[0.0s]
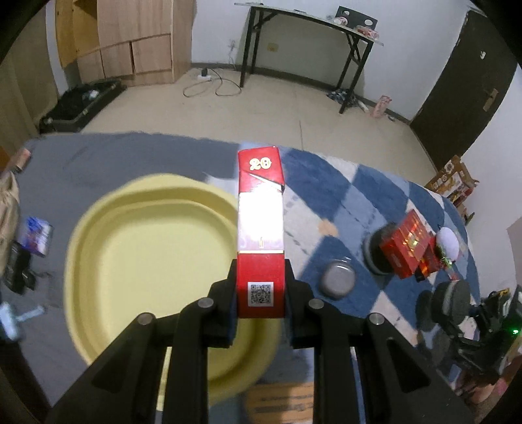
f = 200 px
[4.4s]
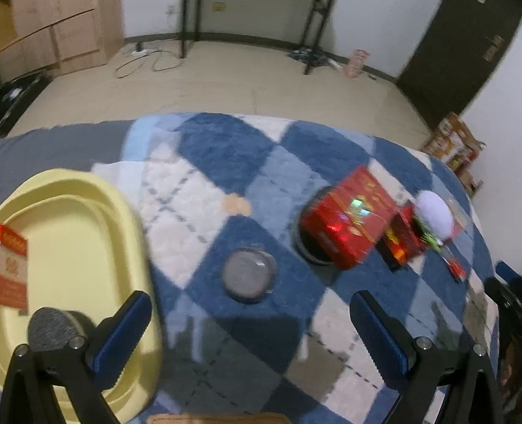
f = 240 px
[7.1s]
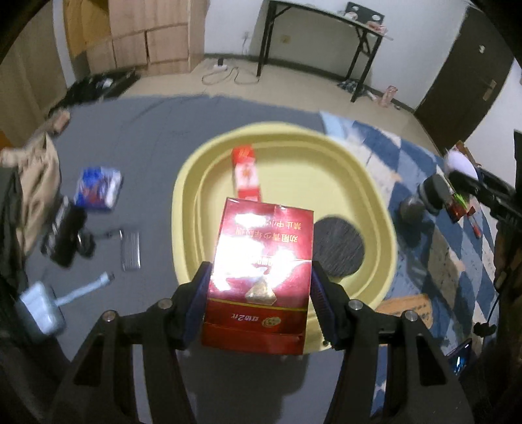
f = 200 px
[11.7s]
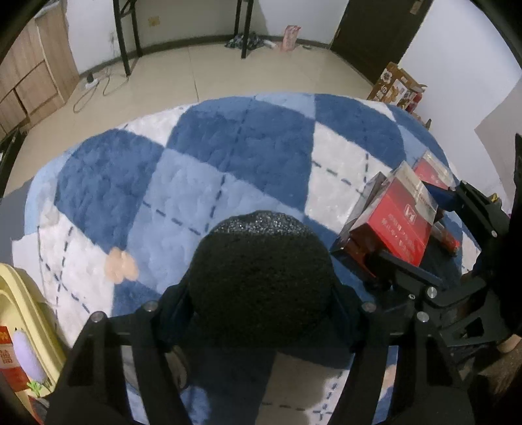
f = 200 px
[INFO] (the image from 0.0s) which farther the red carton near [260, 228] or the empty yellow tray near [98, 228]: The empty yellow tray.
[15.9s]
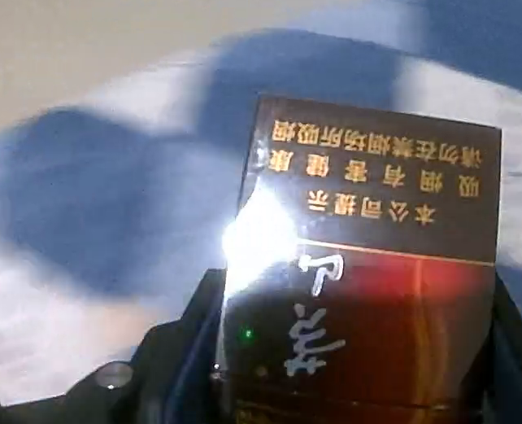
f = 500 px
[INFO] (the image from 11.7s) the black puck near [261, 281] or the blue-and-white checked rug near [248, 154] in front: The black puck.
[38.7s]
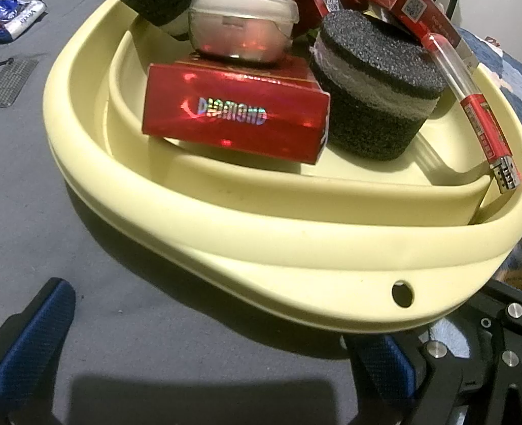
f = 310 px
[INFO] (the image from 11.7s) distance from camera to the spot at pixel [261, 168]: 14.8 cm.
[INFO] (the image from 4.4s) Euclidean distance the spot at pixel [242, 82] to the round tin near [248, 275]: 125.9 cm.
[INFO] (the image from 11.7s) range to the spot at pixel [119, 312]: 10.3 cm.
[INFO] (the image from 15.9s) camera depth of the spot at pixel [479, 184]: 9.7 cm.
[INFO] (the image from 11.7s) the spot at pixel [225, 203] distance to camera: 13.7 cm.
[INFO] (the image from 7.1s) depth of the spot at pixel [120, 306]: 16.1 cm.
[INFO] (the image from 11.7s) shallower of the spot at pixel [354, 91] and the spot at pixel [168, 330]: The spot at pixel [168, 330].
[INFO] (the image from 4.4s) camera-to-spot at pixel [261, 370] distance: 17.2 cm.
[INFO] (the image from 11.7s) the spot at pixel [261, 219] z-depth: 9.2 cm.
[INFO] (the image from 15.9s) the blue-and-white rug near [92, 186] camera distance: 26.6 cm.
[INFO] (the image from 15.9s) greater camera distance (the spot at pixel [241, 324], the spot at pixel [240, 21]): The spot at pixel [240, 21].
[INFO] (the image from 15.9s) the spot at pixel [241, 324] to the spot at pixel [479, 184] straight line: 5.7 cm.
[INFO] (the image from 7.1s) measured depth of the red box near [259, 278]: 10.0 cm.
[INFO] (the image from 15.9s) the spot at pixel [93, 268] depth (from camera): 24.8 cm.
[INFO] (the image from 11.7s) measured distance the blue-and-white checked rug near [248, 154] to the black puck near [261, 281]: 10.3 cm.
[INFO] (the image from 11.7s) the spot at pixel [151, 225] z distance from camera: 12.5 cm.
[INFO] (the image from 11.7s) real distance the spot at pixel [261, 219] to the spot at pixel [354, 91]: 158.1 cm.
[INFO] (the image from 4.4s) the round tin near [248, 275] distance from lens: 18.1 cm.
